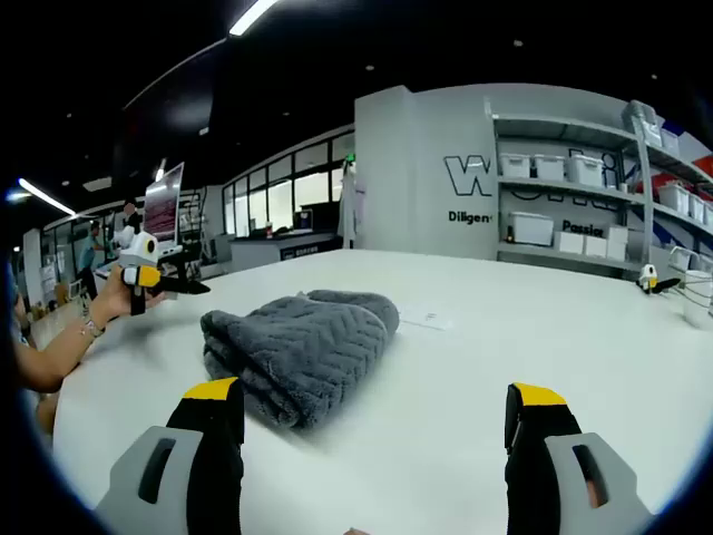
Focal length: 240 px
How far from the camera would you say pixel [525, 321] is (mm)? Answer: 329 millimeters
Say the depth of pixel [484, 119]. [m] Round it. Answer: 1.94 meters
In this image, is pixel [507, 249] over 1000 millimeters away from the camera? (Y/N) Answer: Y
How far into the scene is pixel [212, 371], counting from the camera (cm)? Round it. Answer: 20 centimeters
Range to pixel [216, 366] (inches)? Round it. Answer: 8 inches
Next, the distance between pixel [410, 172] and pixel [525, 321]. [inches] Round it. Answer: 99 inches
